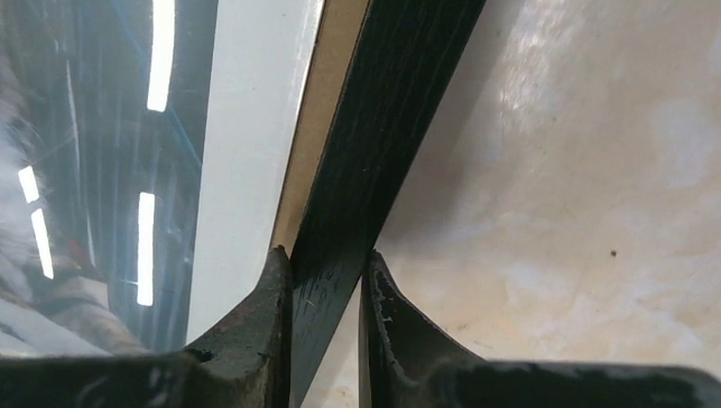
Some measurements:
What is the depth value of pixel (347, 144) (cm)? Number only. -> 12.3
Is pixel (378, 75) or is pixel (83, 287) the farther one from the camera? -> pixel (83, 287)
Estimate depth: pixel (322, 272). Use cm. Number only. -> 14.9
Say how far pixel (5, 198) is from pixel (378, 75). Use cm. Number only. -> 14.6
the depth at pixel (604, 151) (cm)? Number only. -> 12.4
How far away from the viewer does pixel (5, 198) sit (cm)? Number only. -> 16.9
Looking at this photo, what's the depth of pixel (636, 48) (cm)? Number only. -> 10.9
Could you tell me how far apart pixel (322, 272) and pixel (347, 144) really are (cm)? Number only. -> 4.5
